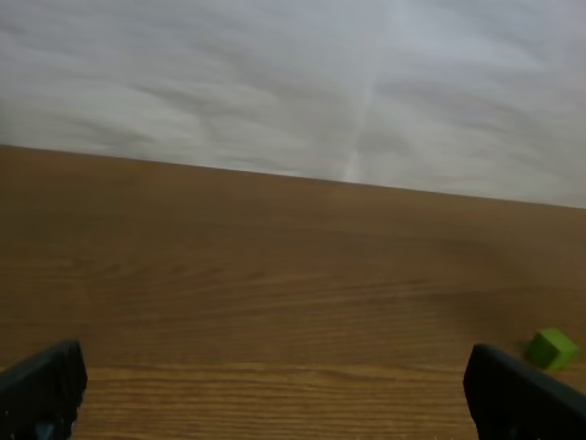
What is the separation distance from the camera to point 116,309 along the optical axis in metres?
0.329

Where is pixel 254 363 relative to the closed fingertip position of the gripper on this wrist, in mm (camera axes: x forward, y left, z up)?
(217, 26, -79)

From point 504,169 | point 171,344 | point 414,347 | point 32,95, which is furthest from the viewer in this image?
point 504,169

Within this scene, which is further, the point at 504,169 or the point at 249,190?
the point at 504,169

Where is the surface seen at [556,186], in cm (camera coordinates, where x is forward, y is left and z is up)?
(77.8, -50.1, 6.4)

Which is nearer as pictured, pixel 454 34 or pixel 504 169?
pixel 454 34

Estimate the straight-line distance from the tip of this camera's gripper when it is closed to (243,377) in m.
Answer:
0.222

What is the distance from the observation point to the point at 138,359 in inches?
11.48

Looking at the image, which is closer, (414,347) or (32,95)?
(414,347)

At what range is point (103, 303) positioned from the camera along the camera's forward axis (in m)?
0.331

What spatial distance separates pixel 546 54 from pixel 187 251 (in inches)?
24.50

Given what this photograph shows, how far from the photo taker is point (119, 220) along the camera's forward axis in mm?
445

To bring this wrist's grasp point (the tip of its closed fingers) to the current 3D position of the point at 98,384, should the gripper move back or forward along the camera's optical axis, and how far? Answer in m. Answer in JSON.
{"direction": "forward", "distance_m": 0.171}

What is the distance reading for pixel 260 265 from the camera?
0.427 meters

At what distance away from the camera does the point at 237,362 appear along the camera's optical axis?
31.0cm

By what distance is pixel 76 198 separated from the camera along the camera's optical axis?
0.464 m

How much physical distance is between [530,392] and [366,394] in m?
0.260

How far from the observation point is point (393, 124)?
0.649 m

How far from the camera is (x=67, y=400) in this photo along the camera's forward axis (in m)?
0.089

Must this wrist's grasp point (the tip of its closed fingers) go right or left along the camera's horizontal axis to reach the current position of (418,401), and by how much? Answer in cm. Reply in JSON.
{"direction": "right", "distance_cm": 10.4}

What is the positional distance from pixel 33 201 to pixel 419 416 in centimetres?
45.5

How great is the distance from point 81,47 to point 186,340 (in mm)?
425

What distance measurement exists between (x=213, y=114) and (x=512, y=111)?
0.493m

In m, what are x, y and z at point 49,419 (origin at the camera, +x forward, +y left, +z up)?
(0.084, 0.054, -0.044)

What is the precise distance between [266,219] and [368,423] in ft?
0.945

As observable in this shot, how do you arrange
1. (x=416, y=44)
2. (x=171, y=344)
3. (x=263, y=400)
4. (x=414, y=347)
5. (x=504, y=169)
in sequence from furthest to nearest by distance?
(x=504, y=169)
(x=416, y=44)
(x=414, y=347)
(x=171, y=344)
(x=263, y=400)

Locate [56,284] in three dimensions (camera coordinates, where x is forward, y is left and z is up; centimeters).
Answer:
(33.9, 21.0, -5.7)
